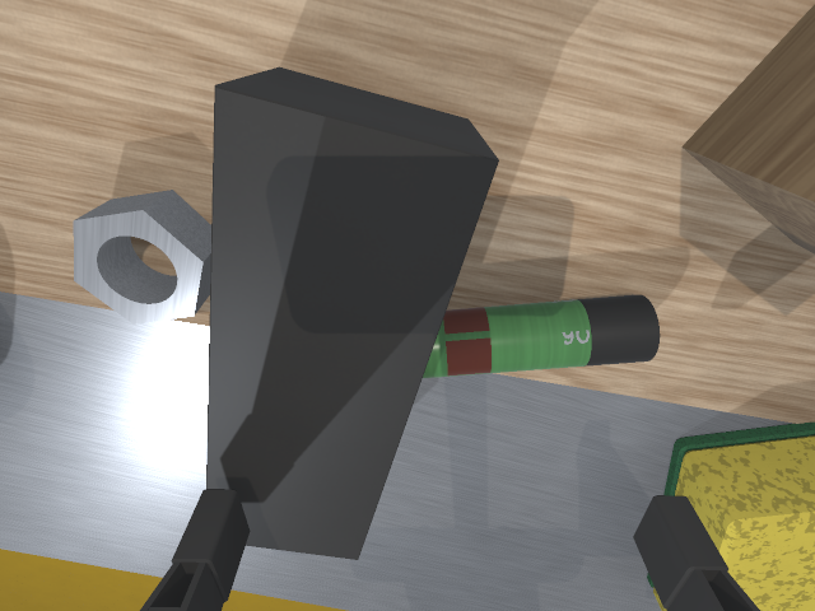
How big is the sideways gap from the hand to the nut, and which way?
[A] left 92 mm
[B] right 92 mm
[A] left 92 mm
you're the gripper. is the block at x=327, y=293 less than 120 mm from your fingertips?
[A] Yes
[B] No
[A] Yes
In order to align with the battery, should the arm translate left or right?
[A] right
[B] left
[A] right
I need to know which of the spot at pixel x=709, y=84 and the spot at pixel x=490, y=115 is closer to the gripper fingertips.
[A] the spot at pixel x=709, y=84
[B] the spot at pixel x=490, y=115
[B] the spot at pixel x=490, y=115
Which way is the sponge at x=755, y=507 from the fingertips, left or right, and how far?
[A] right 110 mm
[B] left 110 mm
[A] right 110 mm
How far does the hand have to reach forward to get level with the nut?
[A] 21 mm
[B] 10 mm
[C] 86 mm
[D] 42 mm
[D] 42 mm
